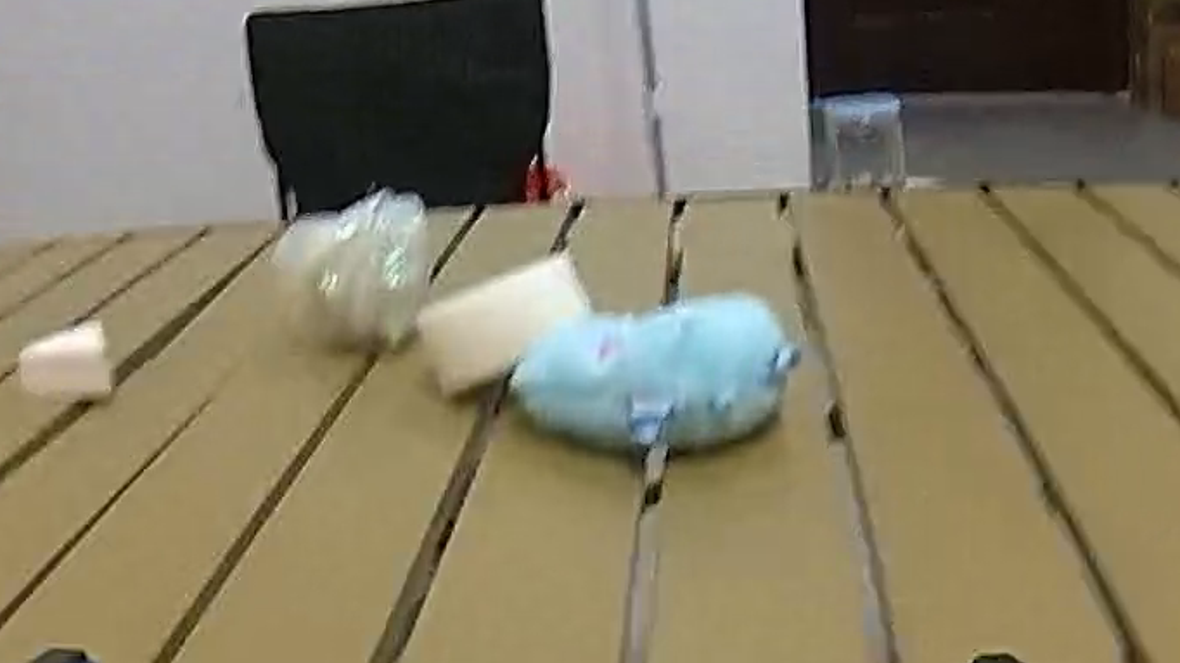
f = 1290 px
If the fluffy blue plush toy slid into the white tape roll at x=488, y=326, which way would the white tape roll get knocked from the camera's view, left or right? left
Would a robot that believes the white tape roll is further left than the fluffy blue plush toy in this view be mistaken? no
